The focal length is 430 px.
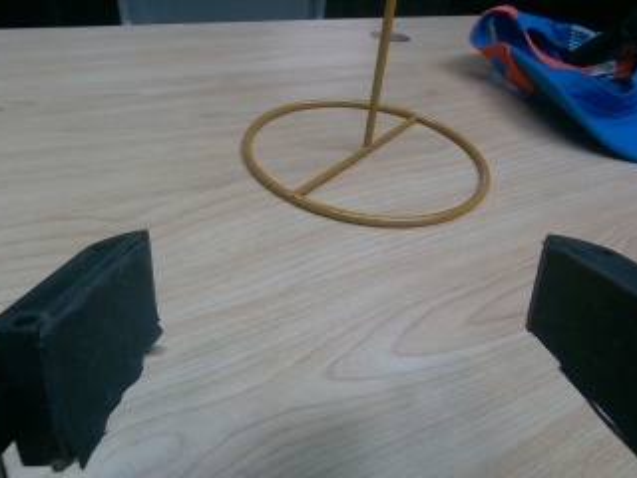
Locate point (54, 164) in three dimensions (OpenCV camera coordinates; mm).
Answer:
(-153, -43, 244)

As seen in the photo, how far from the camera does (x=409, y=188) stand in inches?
10.26

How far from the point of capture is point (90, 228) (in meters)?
0.20

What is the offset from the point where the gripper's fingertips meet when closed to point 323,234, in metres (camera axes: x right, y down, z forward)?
(-0.003, -0.010, 0.105)

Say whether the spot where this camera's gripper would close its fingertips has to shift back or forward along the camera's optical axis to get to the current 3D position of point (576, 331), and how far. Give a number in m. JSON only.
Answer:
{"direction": "back", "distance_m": 0.030}

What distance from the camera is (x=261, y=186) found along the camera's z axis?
0.813ft

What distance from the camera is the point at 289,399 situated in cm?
14.7

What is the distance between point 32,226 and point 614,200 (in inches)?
13.10

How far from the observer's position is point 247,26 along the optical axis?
1.683 ft

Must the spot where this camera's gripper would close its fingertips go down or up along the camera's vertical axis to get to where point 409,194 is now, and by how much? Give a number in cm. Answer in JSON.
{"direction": "up", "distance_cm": 3.4}

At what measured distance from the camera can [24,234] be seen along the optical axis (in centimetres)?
19.6

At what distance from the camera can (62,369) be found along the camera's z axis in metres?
0.06

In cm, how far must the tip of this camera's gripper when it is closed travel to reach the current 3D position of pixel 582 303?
5.4

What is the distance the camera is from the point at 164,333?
0.531 ft

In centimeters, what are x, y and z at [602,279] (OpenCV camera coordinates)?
(5.0, 0.7, 7.7)

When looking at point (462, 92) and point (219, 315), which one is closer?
point (219, 315)

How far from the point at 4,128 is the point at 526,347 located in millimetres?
323

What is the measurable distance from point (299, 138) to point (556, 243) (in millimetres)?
227

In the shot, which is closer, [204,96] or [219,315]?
[219,315]

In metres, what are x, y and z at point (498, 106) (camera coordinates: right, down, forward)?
(0.159, -0.117, 0.386)

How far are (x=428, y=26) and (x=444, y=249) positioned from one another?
0.49 m

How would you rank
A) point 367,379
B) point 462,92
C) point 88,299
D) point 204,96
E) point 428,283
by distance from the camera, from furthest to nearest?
point 462,92 > point 204,96 > point 428,283 > point 367,379 > point 88,299

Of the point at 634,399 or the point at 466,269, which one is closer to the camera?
the point at 634,399

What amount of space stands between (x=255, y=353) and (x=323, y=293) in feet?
0.14

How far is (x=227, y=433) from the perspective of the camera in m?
0.14

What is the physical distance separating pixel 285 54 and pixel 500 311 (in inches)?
13.90

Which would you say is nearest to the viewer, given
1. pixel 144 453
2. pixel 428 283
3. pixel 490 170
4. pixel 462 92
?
pixel 144 453
